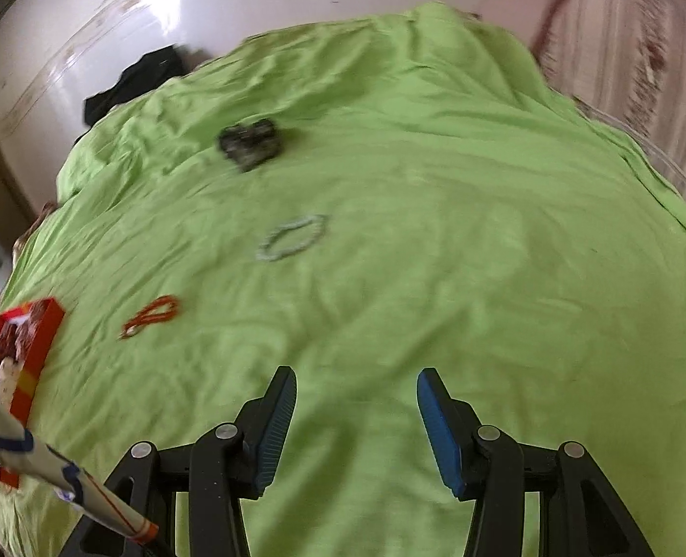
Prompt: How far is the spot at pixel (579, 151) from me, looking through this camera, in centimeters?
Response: 26

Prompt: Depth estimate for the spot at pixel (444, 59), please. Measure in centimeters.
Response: 35

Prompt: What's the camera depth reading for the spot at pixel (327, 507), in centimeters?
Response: 12

